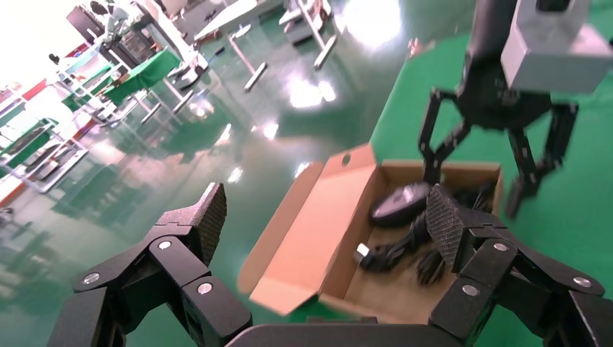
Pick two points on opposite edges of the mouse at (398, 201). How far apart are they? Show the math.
Actual span ≈ 5.2 cm
Endpoints: (391, 192), (412, 218)
Apparent span = sqrt((412 - 391)^2 + (218 - 192)^2) = 33 px
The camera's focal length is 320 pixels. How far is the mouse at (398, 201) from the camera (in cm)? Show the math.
Distance from the camera = focal length * actual span / apparent span = 320 * 5.2 / 33 = 50.4 cm
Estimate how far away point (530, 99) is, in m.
0.280
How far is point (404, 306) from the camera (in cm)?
40.6
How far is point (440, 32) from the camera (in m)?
2.231
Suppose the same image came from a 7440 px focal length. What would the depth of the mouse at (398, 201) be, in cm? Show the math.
Distance from the camera = focal length * actual span / apparent span = 7440 * 5.2 / 33 = 1172.4 cm
